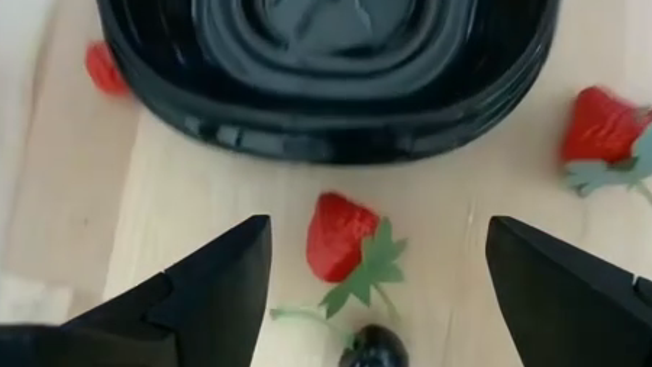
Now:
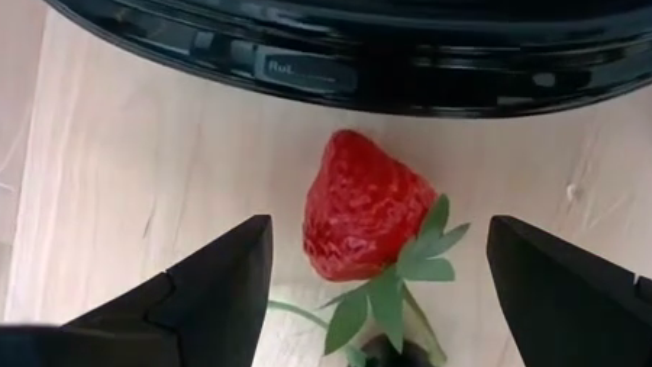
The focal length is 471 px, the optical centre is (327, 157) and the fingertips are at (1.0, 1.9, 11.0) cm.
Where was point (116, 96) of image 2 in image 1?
[181, 181]
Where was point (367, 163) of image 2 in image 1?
[341, 207]
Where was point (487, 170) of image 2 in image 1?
[416, 209]
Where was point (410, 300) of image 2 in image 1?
[379, 290]
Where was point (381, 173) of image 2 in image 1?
[350, 212]
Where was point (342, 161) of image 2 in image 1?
[327, 207]
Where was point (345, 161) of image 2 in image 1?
[329, 206]
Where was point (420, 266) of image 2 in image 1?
[380, 267]
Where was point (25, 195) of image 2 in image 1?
[115, 252]
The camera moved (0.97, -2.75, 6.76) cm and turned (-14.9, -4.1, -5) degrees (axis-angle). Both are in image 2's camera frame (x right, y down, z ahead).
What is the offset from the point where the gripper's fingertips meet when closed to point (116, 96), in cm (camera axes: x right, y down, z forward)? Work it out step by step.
In image 1: (181, 181)
Lens distortion: small
With the camera's turn undone = (181, 181) rotated by (14.9, 4.1, 5) degrees = (218, 46)
Shift in x = 218 - 116 = 102 px
Pixels from centre = 218 - 327 = -109 px
Depth = (focal length * move right - pixels from centre * move ahead) / shift = (471 * 0.97 - (-109) * 6.76) / 102 = (456.87 - (-736.84)) / 102 = 1193.71 / 102 = 11.7 cm
Right of the camera = (x - centre x) * depth / focal length = (116 - 327) * 11.7 / 471 = -5.2 cm
Down from the camera = (y - centre y) * depth / focal length = (96 - 157) * 11.7 / 471 = -1.5 cm
From the fingertips = (right, down, depth) - fingertips = (-5.2, -1.5, 11.7) - (1.0, 1.9, 11.0) = (-6.2, -3.4, 0.7) cm
Between the fingers? no
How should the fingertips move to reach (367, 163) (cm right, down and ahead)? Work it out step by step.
In image 1: (341, 207)
Lens distortion: small
With the camera's turn undone = (341, 207) rotated by (14.9, 4.1, 5) degrees = (376, 86)
Shift in y = 86 - 163 = -77 px
Pixels from centre = 86 - 157 = -71 px
Depth = (focal length * move down - pixels from centre * move ahead) / shift = (471 * (-2.75) - (-71) * 6.76) / (-77) = (-1295.25 - (-479.96)) / (-77) = -815.29 / (-77) = 10.6 cm
Right of the camera = (x - centre x) * depth / focal length = (367 - 327) * 10.6 / 471 = 0.9 cm
Down from the camera = (y - centre y) * depth / focal length = (163 - 157) * 10.6 / 471 = 0.1 cm
From the fingertips = (right, down, depth) - fingertips = (0.9, 0.1, 10.6) - (1.0, 1.9, 11.0) = (-0.1, -1.8, -0.4) cm
Between the fingers? maybe
